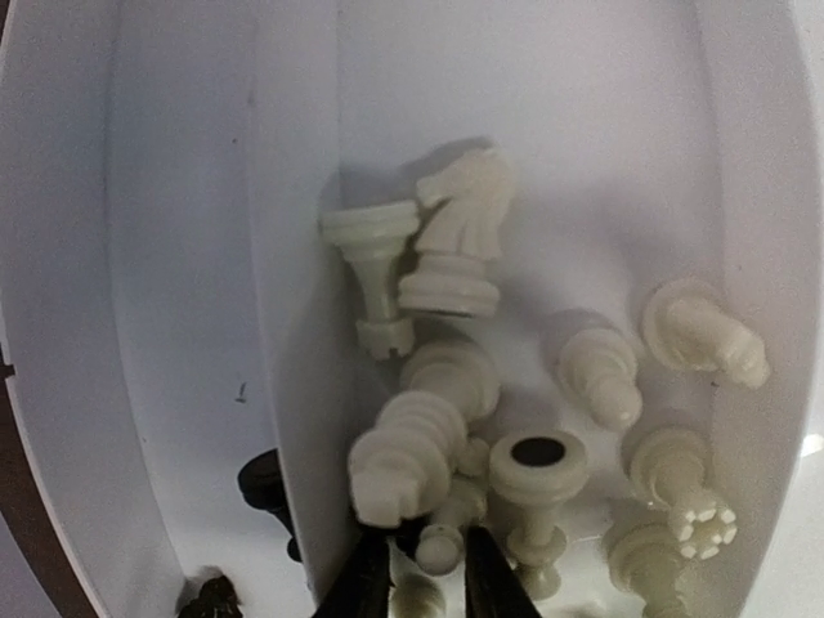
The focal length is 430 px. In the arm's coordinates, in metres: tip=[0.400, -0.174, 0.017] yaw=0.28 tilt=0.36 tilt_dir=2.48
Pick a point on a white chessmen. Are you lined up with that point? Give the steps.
White chessmen: at (690, 334)
Spot straight below the gripper: (428, 545)
Gap right in the image ≈ 0.048 m
Gap up in the image ≈ 0.054 m
Image right, in the arm's axes = (cos(yaw), sin(yaw)) = (cos(0.28), sin(0.28)) = (0.961, 0.276)
Image up, in the arm's axes = (-sin(yaw), cos(yaw)) = (-0.276, 0.961)
Move = gap right × image right + gap up × image up = 0.048 × (0.961, 0.276) + 0.054 × (-0.276, 0.961) = (0.031, 0.065) m
Target = tip + move = (0.400, -0.174) + (0.031, 0.065) = (0.431, -0.109) m
Length of the move = √(0.031² + 0.065²) = 0.072 m
Lined up (within 0.02 m)? 0.072 ≥ 0.02, so no
